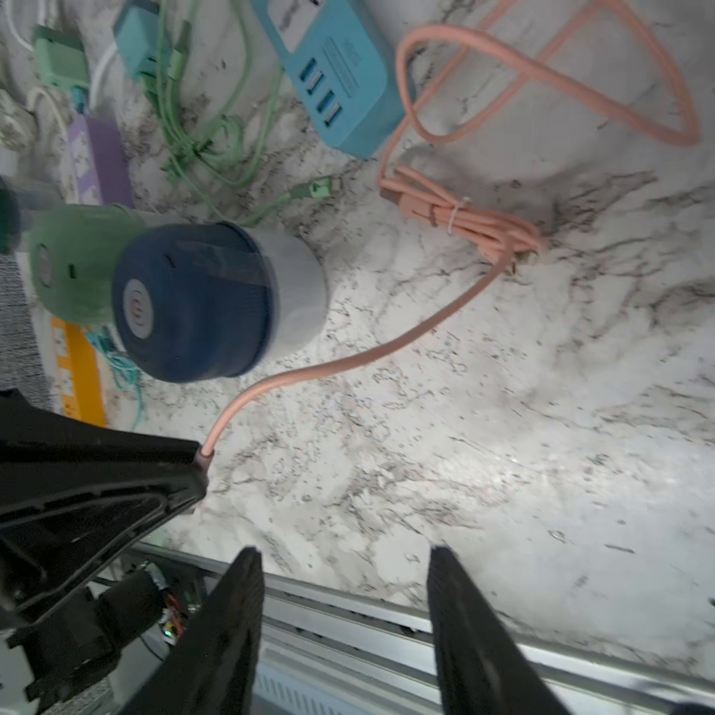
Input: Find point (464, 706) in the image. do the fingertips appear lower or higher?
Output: higher
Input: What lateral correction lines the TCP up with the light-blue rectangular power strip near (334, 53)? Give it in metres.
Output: 0.008 left
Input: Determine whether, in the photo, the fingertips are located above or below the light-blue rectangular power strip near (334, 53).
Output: below
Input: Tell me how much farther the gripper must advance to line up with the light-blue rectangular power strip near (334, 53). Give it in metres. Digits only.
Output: 0.197
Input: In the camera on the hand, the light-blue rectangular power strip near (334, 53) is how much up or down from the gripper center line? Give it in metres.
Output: 0.124 up
